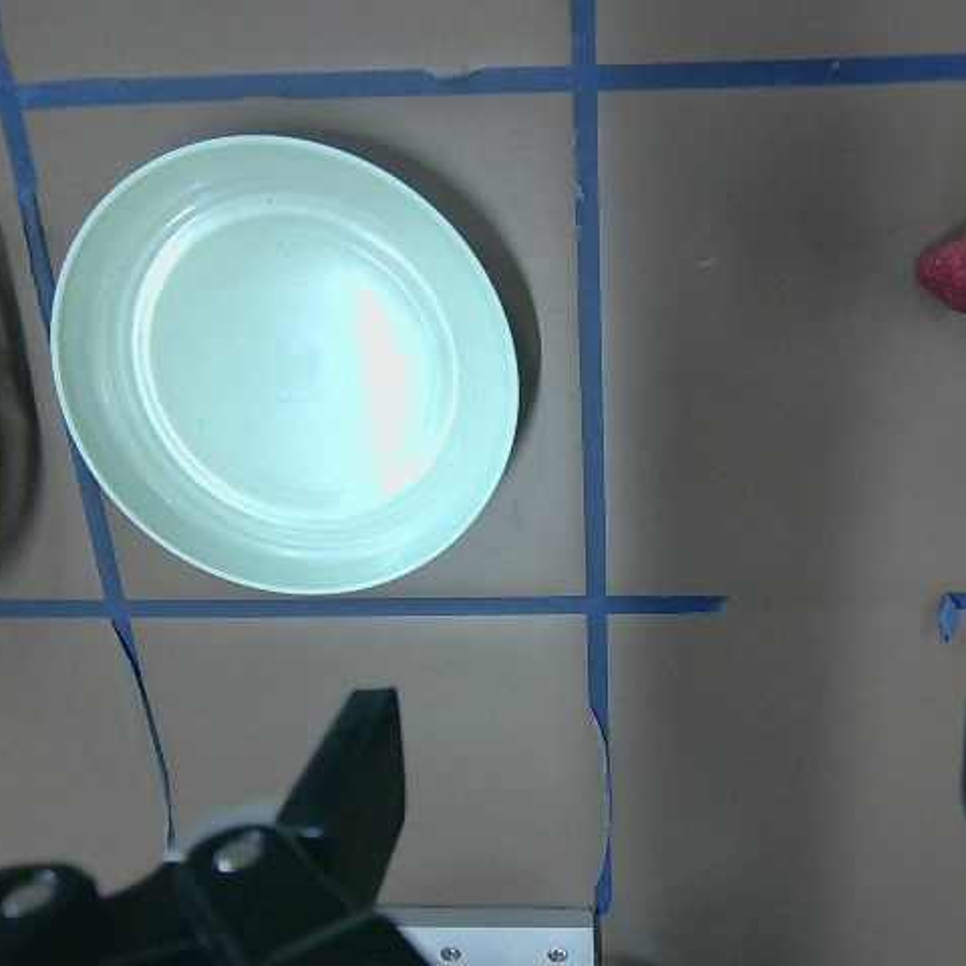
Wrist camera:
gripper to the plate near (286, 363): go left or go right?
Answer: left
Figure out if the end effector must move up or down in its own image frame to point at the plate.
Answer: up
What's the z-distance of the plate from the camera?
Answer: 0.415 metres
